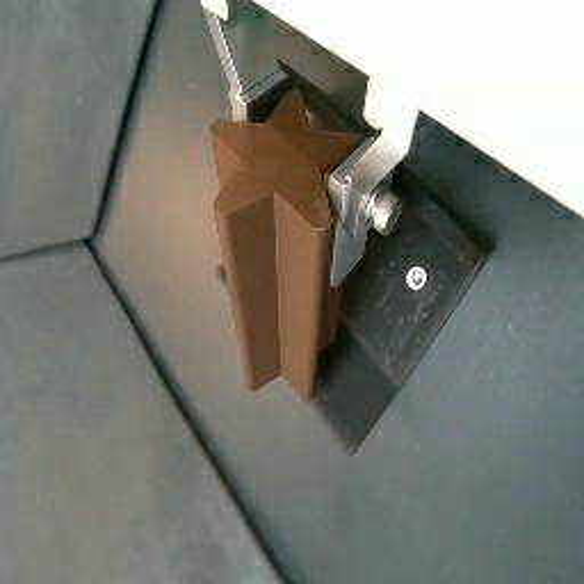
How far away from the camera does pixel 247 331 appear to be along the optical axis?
0.465 ft

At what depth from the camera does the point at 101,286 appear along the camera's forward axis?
1.176ft

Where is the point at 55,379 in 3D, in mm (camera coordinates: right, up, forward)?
(-210, -60, 322)

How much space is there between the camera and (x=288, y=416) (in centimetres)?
25.9

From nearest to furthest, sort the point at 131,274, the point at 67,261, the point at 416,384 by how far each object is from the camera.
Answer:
the point at 416,384
the point at 131,274
the point at 67,261

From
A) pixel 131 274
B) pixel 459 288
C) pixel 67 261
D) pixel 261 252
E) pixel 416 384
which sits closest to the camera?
pixel 261 252

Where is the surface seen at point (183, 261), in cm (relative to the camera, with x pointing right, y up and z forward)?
(-8.7, 2.0, 30.4)

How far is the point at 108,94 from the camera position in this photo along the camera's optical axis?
31.2 centimetres

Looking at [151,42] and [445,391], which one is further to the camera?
[151,42]

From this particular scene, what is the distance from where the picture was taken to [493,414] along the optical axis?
18.7cm

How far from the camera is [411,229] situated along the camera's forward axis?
0.195 metres

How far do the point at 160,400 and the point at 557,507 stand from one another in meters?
0.281

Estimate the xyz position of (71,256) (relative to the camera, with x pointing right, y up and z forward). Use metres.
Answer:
(-0.225, 0.028, 0.373)

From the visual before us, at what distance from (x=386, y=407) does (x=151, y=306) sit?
227 millimetres

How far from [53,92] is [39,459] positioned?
0.237 metres

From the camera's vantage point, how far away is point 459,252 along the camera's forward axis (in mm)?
126

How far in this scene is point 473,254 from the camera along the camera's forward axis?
12.3 centimetres

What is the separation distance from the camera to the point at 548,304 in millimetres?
171

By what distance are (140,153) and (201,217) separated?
0.291 feet

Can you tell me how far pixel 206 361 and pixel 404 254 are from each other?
0.177m

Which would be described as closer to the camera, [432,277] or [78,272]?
[432,277]

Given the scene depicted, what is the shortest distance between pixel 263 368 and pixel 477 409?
0.121m

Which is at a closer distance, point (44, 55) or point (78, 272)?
point (44, 55)
